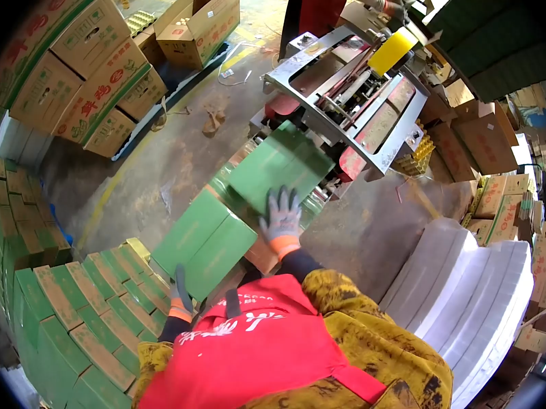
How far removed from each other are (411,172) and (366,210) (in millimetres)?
563

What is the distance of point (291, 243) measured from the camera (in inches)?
19.30

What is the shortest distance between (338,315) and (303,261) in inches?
8.06

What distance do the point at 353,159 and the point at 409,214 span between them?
4.220 feet

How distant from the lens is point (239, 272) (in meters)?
1.31

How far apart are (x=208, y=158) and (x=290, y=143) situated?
0.90m

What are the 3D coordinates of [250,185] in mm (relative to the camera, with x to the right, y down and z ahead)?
(-58, -49, 552)

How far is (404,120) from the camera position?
1.766ft

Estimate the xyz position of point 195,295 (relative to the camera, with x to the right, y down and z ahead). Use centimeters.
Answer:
(-20.8, 24.0, 49.7)

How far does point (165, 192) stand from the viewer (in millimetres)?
1297

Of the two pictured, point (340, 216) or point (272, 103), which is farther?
point (340, 216)

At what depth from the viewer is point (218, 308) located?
41.1 cm

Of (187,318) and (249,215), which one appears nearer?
(187,318)

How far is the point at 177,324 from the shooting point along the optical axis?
1.386 ft

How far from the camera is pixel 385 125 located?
647mm

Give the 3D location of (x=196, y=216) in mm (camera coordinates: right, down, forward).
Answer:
(-204, 31, 534)

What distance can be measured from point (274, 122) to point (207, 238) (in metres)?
0.42

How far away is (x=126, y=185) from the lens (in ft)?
4.13

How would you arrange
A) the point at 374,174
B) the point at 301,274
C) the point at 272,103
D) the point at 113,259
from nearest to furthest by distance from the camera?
the point at 301,274
the point at 374,174
the point at 272,103
the point at 113,259

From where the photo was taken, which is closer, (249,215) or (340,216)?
(249,215)

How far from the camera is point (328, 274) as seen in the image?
1.341 ft

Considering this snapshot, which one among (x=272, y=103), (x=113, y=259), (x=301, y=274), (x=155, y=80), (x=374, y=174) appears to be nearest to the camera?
(x=301, y=274)

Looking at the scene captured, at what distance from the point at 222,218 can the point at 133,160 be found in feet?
3.97
